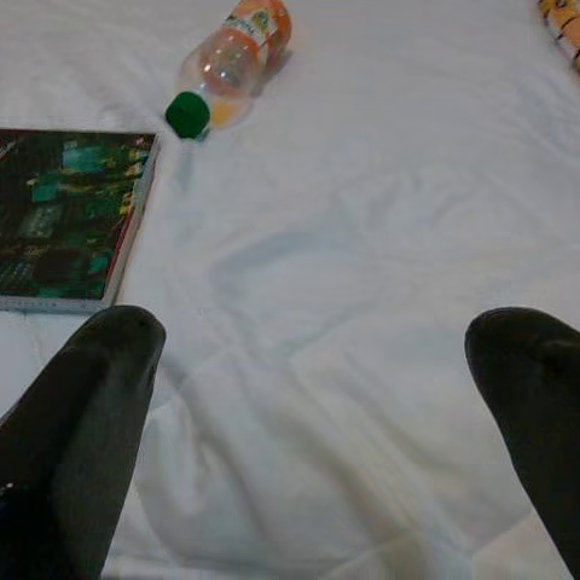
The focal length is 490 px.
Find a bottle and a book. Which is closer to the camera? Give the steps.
Bottle: at (221, 73), depth ~ 41.0 cm
Book: at (17, 218), depth ~ 30.0 cm
Compare the depths: 30.0 < 41.0
Closer to the camera: book
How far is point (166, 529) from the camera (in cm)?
22.6
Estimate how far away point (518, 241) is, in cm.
30.7
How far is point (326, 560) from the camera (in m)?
0.22
